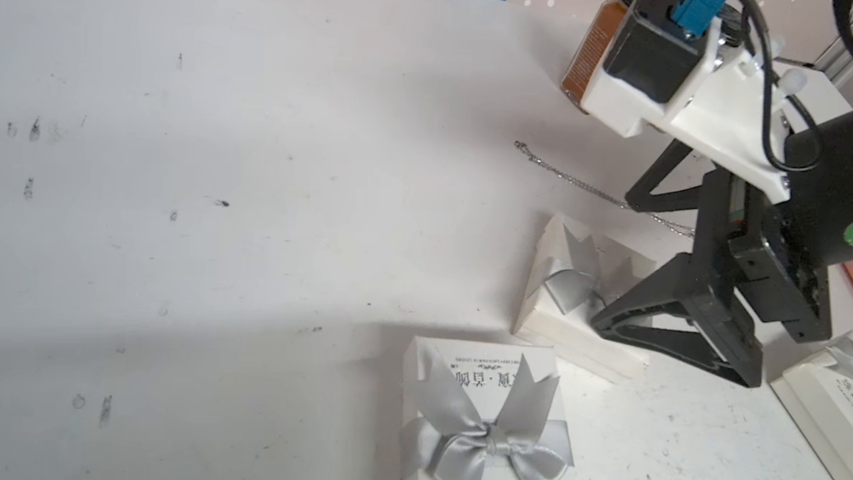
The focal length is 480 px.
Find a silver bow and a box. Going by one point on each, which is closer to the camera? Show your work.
Silver bow: at (453, 440), depth ≈ 20.2 cm
Box: at (544, 326), depth ≈ 27.1 cm
Depths: 20.2 < 27.1
Closer: silver bow
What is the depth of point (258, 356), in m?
0.23
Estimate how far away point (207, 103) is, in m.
0.30
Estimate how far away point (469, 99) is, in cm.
39.8
